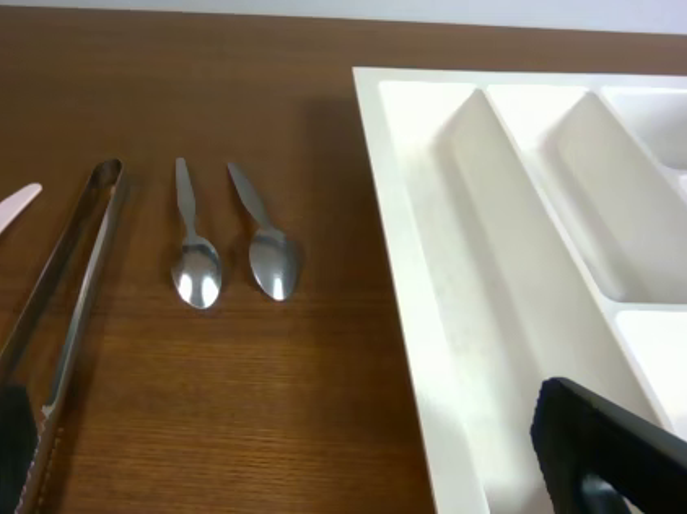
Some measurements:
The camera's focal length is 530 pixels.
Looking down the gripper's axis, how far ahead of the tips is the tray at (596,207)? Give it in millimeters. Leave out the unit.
253
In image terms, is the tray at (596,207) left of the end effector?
nope
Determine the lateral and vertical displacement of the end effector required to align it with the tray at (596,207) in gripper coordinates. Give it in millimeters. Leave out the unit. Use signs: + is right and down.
[208, 75]
